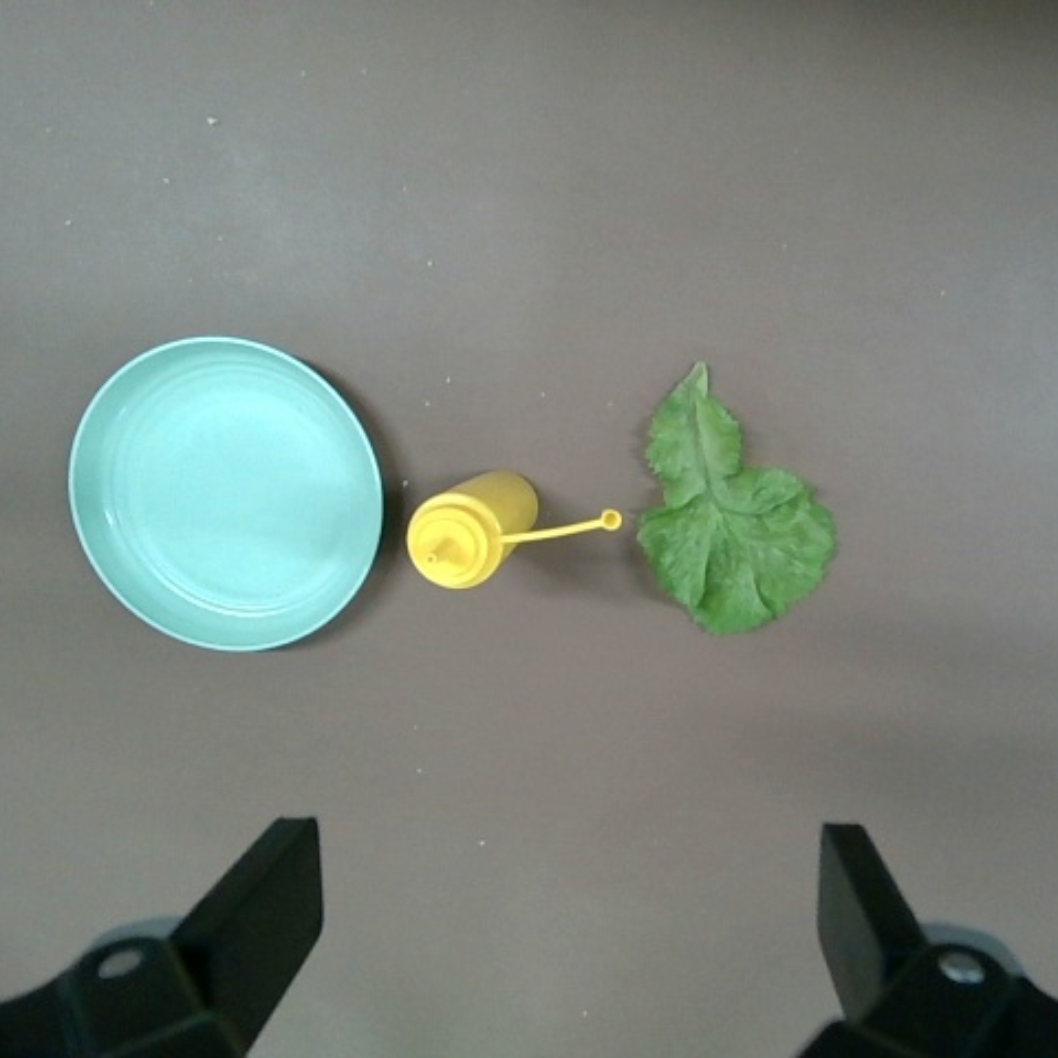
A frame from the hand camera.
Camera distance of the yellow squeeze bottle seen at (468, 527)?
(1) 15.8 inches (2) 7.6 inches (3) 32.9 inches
1
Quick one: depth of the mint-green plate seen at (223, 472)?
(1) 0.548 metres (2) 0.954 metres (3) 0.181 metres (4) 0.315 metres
1
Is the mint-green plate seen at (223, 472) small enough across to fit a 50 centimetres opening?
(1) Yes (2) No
1
